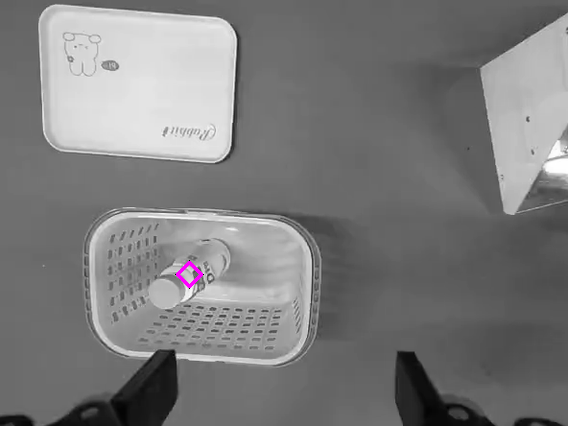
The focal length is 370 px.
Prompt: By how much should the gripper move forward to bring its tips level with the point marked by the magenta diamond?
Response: 0.306 metres

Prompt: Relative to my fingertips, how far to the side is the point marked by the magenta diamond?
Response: left: 0.147 metres

